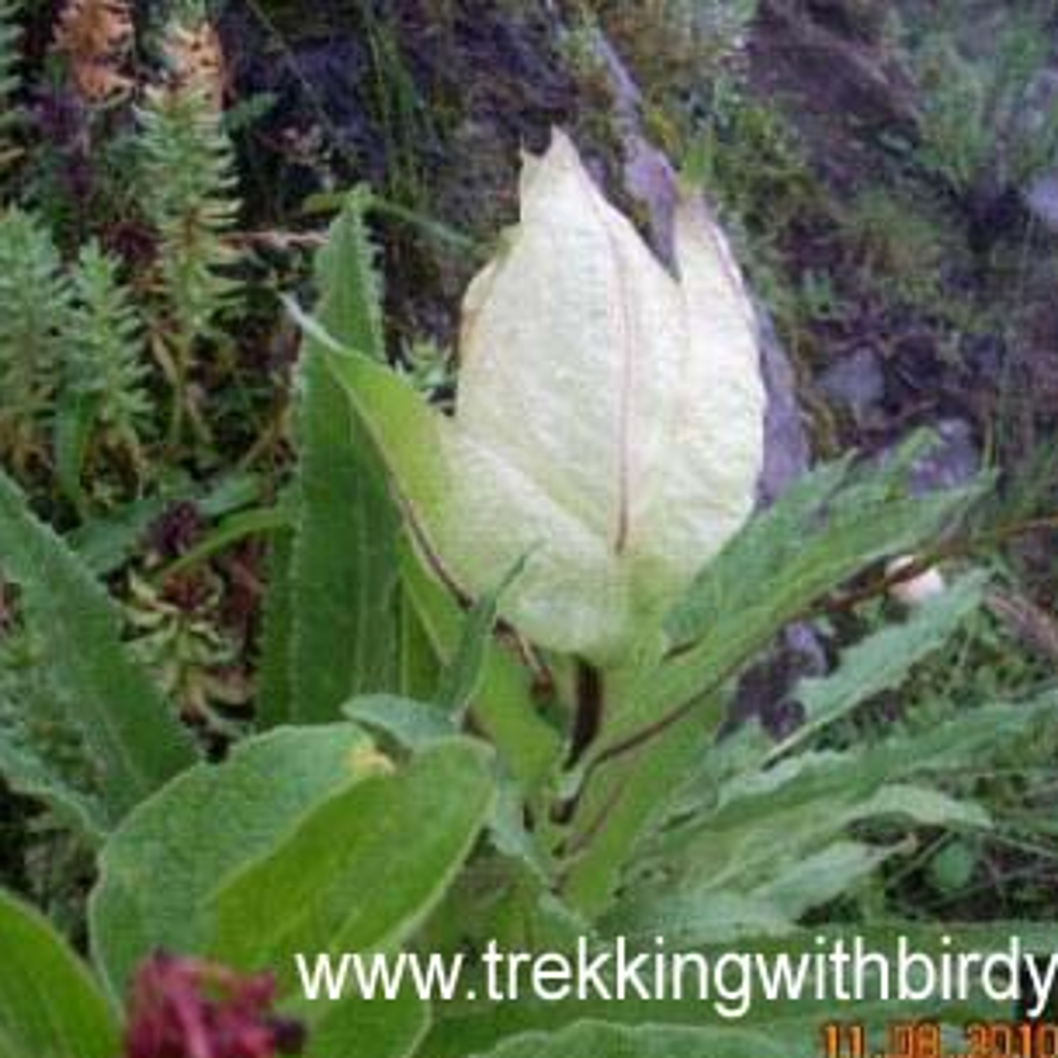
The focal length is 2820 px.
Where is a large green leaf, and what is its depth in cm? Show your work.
Location: (341, 504)
Edge pixels: (334, 719), (355, 199)
Size in pixels = √((355 − 334)² + (719 − 199)²) = 520 px
Real size ≈ 17.9 cm
Distance = focal length × real size / size in pixels = 2820 × 17.9 / 520 = 97.1 cm
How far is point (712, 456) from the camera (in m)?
0.908
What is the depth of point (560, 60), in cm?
135.2
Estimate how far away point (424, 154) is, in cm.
127.2
